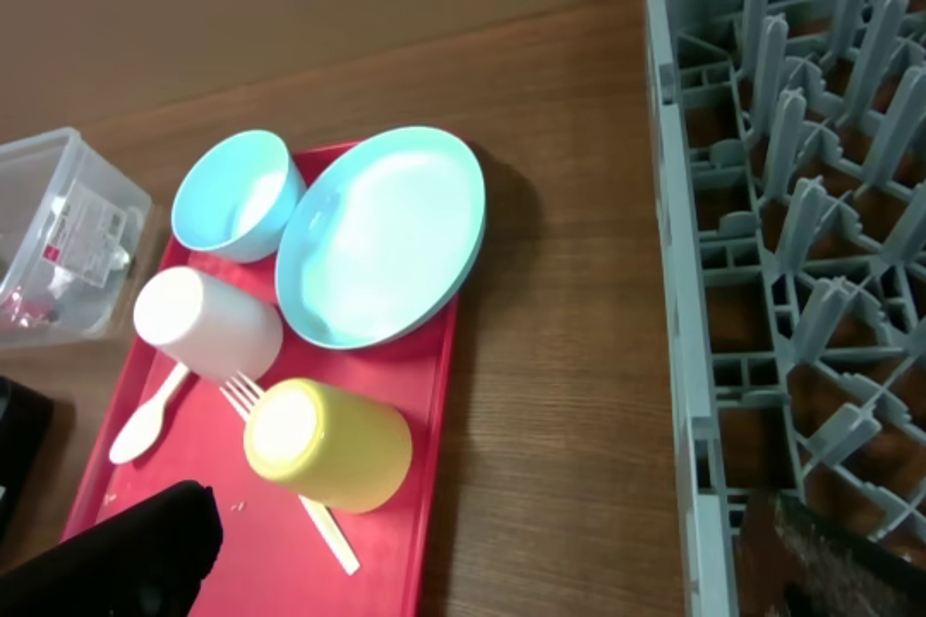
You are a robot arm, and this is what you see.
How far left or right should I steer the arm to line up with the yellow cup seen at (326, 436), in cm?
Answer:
Should be 7.9cm left.
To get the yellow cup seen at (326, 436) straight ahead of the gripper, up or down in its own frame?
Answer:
The gripper should go down.
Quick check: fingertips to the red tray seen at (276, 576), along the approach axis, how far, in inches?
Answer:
Close to 7.0in.
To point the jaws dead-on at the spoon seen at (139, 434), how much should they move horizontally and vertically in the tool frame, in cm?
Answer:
It's 26.8cm left and 20.3cm down in the gripper's frame.
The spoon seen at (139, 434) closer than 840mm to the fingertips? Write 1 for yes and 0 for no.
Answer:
1
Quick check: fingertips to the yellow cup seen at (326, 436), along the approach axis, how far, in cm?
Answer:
16.4cm forward.
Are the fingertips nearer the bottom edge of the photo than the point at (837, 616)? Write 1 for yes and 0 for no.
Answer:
0.
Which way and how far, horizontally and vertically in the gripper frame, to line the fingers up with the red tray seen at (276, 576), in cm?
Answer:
You'd move 12.8cm left and 23.4cm down.
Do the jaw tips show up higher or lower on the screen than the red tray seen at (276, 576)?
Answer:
The jaw tips are higher in the image.
